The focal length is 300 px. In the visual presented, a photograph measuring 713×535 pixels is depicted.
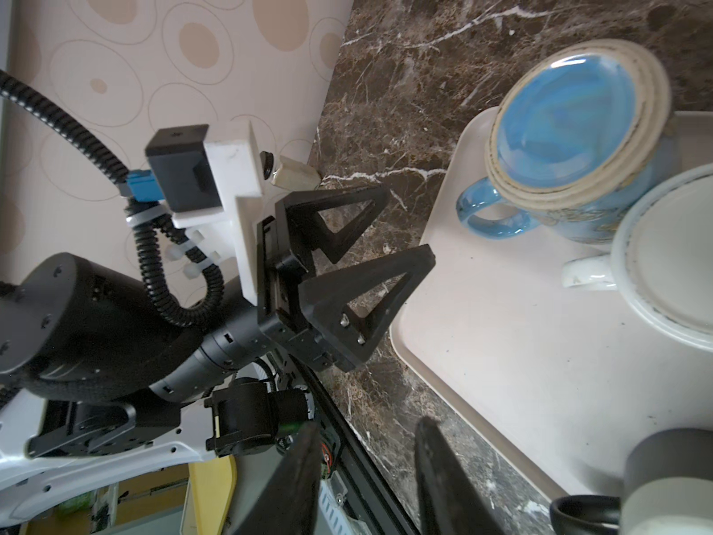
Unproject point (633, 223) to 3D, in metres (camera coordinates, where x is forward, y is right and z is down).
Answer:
(0.150, 0.144, -0.022)

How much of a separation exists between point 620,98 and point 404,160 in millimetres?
279

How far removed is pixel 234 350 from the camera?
20.2cm

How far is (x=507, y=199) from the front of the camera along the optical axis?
6.79 inches

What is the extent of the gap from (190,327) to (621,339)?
0.29 metres

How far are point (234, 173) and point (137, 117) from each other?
0.49 metres

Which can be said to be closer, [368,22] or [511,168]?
[511,168]

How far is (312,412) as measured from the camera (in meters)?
0.47

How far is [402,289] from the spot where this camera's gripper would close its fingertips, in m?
0.10

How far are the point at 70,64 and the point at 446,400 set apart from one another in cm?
64.4

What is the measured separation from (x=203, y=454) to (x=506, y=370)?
366 mm

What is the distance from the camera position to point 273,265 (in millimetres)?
192

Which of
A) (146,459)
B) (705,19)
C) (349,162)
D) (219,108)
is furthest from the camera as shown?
(219,108)

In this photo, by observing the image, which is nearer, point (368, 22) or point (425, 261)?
point (425, 261)

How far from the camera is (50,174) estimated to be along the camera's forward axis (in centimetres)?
46.0

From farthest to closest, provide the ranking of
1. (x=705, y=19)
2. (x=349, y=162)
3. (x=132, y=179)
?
(x=349, y=162) → (x=705, y=19) → (x=132, y=179)

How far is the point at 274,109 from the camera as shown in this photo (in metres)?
0.60

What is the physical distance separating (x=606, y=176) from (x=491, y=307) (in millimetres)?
167

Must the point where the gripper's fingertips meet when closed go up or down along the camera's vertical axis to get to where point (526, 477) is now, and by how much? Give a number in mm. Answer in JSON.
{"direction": "down", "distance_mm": 108}

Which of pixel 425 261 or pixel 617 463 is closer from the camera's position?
pixel 425 261

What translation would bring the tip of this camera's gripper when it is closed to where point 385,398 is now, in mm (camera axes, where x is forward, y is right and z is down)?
(281, 35, 105)

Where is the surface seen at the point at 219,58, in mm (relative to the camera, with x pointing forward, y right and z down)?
(521, -235, -338)

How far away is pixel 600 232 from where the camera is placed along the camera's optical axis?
0.19 meters

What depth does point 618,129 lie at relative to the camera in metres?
0.13

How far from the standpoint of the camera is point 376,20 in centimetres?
48.3

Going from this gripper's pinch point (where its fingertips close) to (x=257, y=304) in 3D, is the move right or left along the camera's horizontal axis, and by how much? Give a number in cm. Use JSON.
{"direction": "left", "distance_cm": 6.3}

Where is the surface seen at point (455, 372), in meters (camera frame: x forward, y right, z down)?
(0.303, 0.102, 0.100)
